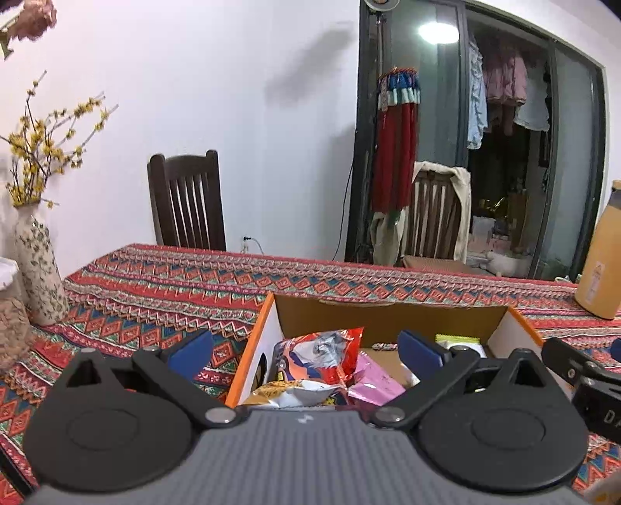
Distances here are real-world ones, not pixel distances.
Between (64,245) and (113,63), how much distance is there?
0.438m

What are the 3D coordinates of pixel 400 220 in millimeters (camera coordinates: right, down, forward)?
(486, -201, 1443)

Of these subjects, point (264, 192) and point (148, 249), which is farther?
point (264, 192)

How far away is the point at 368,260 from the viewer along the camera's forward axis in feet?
5.852

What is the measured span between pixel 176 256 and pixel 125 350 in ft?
1.091

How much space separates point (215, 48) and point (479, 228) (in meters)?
3.470

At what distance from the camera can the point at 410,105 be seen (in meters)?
1.221

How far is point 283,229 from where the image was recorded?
1918 millimetres

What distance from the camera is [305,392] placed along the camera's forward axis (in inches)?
7.46

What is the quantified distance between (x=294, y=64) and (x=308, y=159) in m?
0.646

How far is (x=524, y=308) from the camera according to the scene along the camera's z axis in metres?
0.452

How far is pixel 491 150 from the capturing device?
9.404 feet

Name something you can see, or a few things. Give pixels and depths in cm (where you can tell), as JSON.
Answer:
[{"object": "pink packet", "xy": [371, 379], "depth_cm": 22.5}, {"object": "green-edged packet", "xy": [458, 340]}, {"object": "yellow-and-white packet", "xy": [295, 392], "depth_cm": 18.9}, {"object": "red snack packet", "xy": [330, 354], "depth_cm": 26.6}, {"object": "cardboard box", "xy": [388, 311], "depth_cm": 33.5}, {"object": "patterned tablecloth", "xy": [175, 288], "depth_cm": 47.6}]

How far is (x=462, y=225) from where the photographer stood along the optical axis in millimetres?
1451

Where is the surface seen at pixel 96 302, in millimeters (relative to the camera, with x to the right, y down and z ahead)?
(-361, 75, 401)

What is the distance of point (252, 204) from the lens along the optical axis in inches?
66.93

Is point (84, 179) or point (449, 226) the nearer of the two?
point (84, 179)

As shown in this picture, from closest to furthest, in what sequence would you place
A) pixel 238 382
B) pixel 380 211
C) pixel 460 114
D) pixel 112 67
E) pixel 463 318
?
pixel 238 382, pixel 463 318, pixel 112 67, pixel 380 211, pixel 460 114
